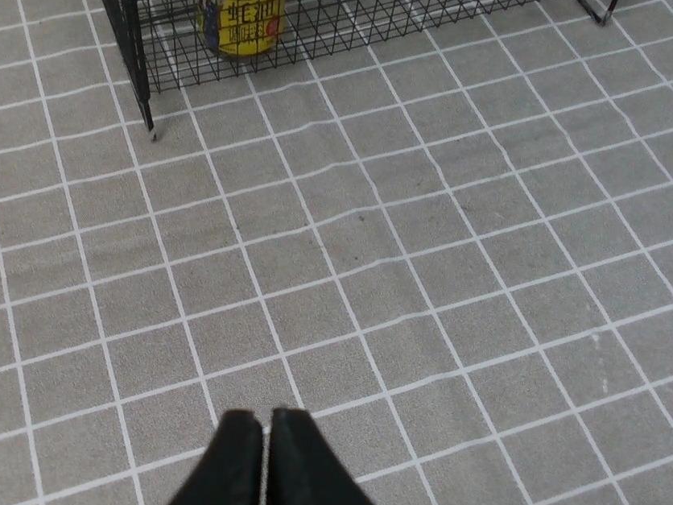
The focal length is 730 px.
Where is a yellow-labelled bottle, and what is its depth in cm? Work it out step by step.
Location: (244, 18)
Edge pixels: (198, 19), (282, 19)
Size in pixels = 282 − 198 = 84 px
True size ≈ 5.3 cm
Distance from the camera = focal length × true size ÷ size in pixels = 730 × 5.3 ÷ 84 = 46.1 cm
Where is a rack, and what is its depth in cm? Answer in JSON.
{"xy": [134, 55], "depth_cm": 42.9}
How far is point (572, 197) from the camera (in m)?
0.478
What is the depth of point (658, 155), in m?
0.498
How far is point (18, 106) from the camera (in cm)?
51.0
